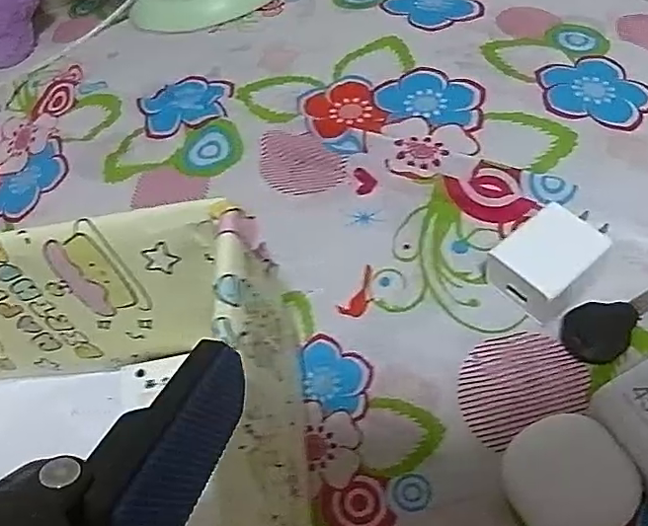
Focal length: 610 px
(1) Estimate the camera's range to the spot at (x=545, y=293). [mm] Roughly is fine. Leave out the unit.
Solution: 245
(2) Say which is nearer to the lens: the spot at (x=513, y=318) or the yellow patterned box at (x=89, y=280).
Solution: yellow patterned box at (x=89, y=280)
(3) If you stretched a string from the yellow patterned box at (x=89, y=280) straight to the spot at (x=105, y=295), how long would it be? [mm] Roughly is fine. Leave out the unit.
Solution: 9
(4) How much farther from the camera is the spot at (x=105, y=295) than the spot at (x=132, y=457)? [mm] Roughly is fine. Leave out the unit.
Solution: 143
